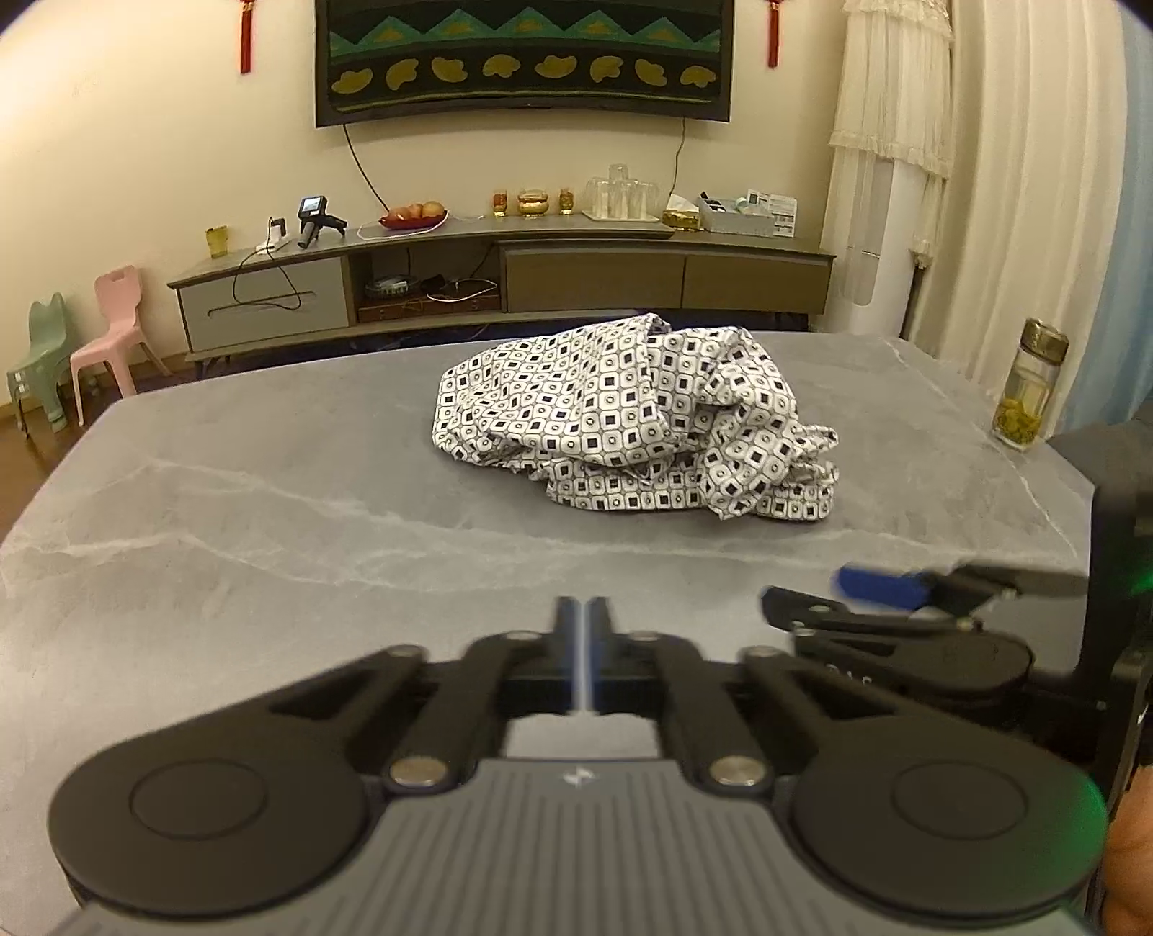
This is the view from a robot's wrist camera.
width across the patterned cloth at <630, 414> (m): 0.134
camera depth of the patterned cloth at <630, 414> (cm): 33.7
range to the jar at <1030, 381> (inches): 18.1
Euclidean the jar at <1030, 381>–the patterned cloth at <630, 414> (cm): 51.3
